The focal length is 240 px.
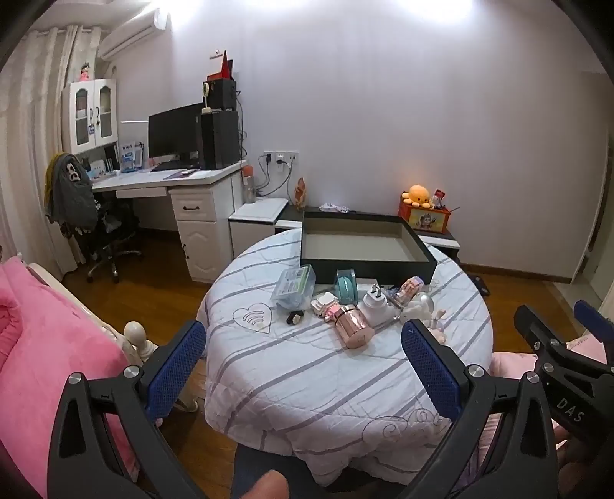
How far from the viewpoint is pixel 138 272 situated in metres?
1.576

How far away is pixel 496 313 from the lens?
1240 mm

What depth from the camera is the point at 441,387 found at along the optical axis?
0.217ft

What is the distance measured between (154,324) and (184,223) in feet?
2.109

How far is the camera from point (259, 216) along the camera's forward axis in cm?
143.1

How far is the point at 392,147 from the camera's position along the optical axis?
1392mm

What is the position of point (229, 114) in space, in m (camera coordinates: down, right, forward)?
(-0.866, -0.453, 1.257)

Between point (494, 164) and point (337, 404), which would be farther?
point (494, 164)

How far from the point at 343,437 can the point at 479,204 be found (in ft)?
6.268

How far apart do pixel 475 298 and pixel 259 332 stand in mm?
443

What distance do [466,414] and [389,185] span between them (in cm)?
167.1

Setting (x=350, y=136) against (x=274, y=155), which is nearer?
(x=350, y=136)

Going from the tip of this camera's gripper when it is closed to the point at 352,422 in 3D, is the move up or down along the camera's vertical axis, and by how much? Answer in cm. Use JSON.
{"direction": "down", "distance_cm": 16.6}

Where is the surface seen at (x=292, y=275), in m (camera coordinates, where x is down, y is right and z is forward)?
(0.040, -0.015, 0.411)

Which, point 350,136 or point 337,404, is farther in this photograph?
point 350,136

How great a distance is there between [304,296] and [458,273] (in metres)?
0.392

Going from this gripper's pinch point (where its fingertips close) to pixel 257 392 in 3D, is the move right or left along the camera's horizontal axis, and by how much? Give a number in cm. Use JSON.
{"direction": "left", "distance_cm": 5.6}

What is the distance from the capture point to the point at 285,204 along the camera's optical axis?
1625 mm

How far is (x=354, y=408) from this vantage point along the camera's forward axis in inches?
9.38

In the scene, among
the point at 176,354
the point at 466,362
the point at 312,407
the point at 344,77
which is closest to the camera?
the point at 176,354

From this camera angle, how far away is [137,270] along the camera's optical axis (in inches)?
62.72

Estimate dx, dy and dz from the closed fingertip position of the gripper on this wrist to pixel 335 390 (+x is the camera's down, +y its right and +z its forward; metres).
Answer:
(0.139, 0.044, 0.130)

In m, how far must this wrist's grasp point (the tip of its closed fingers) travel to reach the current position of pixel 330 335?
0.234

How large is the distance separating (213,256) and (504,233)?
2315mm

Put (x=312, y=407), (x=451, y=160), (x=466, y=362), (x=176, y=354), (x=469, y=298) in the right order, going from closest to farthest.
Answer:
(x=176, y=354), (x=312, y=407), (x=466, y=362), (x=469, y=298), (x=451, y=160)

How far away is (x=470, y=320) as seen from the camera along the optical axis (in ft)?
1.143

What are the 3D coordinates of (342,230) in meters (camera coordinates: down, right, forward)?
(-0.061, 0.112, 0.637)
